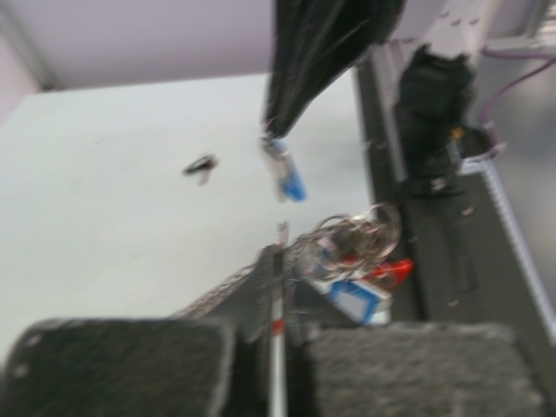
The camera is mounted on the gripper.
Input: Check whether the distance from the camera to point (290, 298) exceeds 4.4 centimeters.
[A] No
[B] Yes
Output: [B]
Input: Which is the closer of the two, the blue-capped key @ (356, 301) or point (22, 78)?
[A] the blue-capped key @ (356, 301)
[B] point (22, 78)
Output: [A]
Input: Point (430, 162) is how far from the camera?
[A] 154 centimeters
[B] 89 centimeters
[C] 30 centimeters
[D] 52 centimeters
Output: [D]
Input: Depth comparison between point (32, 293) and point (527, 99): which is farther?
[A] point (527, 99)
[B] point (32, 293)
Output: [A]
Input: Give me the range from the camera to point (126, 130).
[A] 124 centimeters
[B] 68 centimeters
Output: [B]
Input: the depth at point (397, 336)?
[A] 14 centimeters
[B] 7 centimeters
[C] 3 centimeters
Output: [C]
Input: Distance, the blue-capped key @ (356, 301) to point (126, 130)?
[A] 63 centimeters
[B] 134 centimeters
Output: [A]
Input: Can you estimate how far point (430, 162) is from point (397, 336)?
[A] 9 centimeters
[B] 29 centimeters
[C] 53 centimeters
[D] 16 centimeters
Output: [C]
